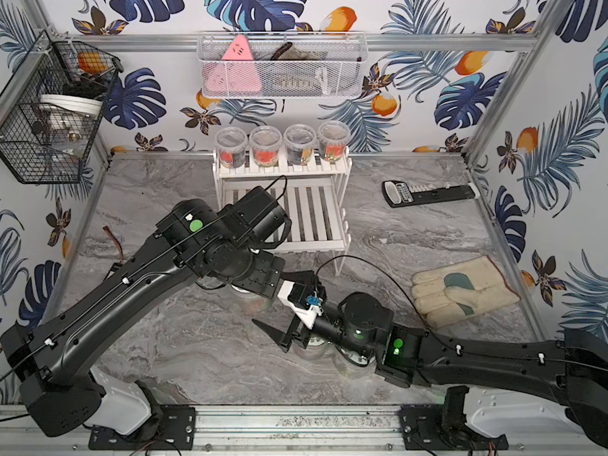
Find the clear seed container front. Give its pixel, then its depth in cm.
(265, 141), 79.4 cm
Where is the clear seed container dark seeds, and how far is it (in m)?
(300, 138), 0.809 m
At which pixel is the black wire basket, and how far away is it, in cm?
(41, 130), 94.5 cm
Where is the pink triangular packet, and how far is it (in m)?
(228, 76), 0.893 m
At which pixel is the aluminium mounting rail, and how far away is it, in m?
(221, 428), 0.774 m
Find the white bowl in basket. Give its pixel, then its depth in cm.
(80, 105), 81.4 cm
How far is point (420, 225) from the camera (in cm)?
107.3
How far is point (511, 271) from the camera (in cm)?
101.8
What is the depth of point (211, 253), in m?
0.433
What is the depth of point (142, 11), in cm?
91.8
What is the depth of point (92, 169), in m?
1.224
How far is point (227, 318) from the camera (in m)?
0.906
